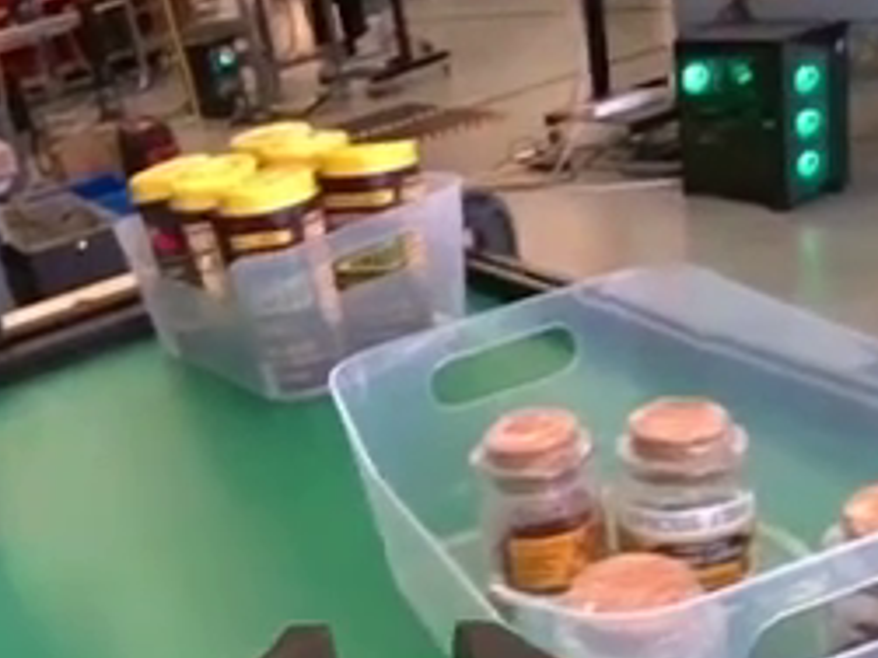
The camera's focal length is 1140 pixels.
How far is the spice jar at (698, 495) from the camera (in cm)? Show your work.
Real span ≈ 4.3 cm
Edges: (610, 495), (753, 495)
Span in pixels = 753 - 610 = 143 px
Depth = focal length · real span / span in pixels = 1140 · 4.3 / 143 = 34.3 cm
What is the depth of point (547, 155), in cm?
409.6
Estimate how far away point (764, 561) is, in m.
0.37
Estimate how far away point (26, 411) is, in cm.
73.1
